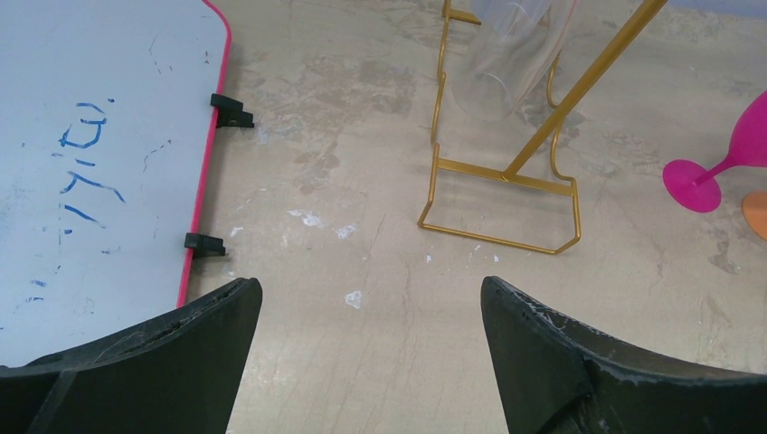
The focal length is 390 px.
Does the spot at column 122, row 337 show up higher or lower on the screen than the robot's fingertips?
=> lower
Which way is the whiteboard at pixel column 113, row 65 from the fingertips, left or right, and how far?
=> 22 cm left
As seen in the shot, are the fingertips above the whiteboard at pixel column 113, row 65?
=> no
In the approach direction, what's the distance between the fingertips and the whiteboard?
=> 23 cm
